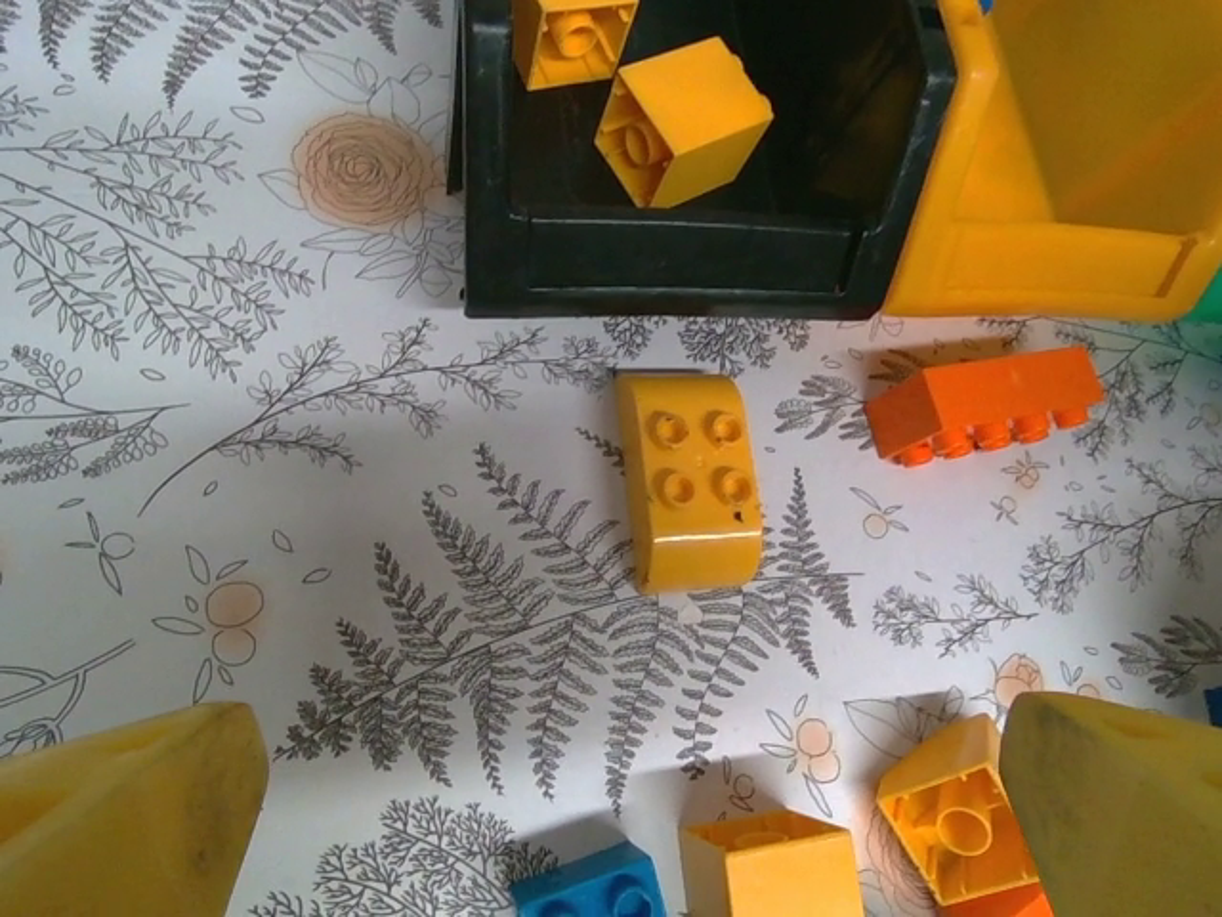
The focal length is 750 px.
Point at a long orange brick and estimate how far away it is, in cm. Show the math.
Position in the image: (984, 402)
Edge pixels: (870, 426), (1100, 382)
Span in pixels = √((1100 - 870)² + (426 - 382)²) = 234 px
Actual span ≈ 7.2 cm
Depth = focal length × actual span / span in pixels = 750 × 7.2 / 234 = 23.1 cm
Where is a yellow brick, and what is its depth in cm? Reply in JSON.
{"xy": [688, 478], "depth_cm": 19.3}
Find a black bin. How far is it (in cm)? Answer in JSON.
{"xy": [652, 268], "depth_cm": 19.4}
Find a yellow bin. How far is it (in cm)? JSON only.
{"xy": [1070, 172], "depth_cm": 28.3}
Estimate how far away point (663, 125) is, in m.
0.21
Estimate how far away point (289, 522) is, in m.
0.19
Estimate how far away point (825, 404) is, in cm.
23.9
